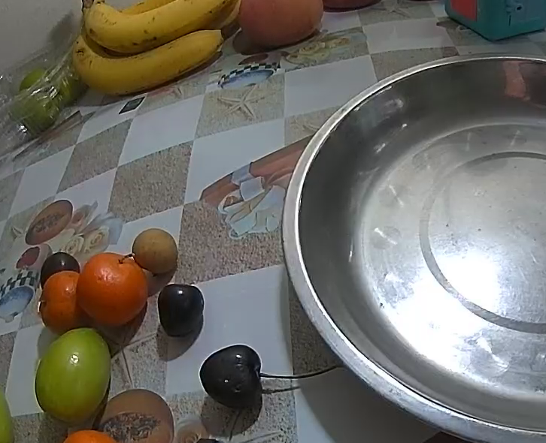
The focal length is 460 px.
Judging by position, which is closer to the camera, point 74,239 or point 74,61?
point 74,239

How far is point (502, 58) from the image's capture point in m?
0.247

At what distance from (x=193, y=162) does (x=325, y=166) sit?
0.114m

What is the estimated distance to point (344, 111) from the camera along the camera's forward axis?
249 millimetres

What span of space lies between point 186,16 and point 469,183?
0.292 meters

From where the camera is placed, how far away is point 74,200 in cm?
34.6

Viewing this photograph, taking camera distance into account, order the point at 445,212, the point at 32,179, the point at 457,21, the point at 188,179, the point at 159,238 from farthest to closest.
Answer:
the point at 32,179
the point at 457,21
the point at 188,179
the point at 159,238
the point at 445,212

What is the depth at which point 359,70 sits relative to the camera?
12.93 inches

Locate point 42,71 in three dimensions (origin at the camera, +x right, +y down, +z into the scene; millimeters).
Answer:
(-299, -201, 517)

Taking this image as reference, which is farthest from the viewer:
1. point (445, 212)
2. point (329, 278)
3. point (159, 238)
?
point (159, 238)

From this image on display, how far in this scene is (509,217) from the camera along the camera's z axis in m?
0.211

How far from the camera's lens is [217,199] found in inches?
11.12

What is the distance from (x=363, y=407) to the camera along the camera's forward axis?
0.573 feet

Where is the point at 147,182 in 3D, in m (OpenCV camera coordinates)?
(-0.089, -0.030, 0.319)

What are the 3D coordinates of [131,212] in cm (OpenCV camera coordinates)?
(-9.8, -1.0, 30.8)

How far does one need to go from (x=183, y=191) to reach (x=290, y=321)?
129 millimetres

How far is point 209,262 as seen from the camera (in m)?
0.254

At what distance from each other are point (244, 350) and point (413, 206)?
113mm

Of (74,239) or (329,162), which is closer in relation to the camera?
(329,162)

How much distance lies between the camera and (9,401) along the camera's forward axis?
0.246 meters

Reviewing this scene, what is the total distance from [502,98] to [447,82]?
0.036m
